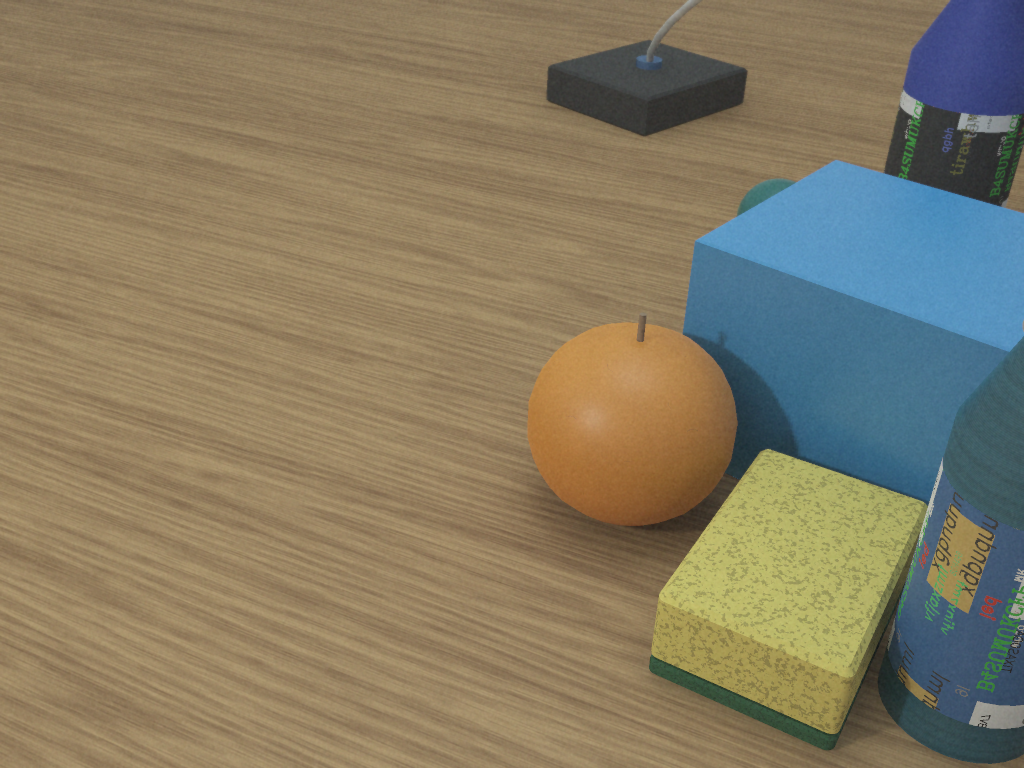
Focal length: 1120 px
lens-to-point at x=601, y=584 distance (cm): 38.0
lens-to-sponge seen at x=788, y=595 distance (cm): 33.1
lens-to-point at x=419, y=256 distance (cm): 58.8
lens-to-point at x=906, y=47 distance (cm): 96.2
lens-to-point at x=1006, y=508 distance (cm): 28.0
